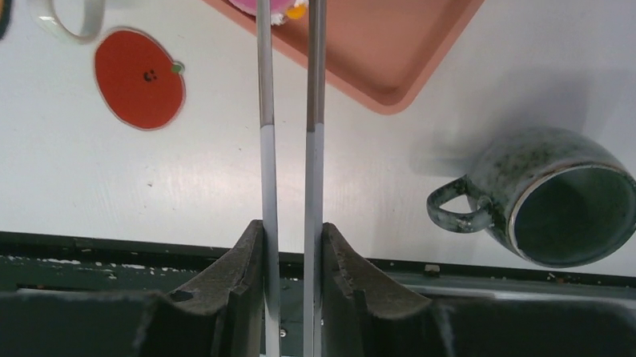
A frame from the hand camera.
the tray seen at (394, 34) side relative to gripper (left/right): right
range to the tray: 0.261 m
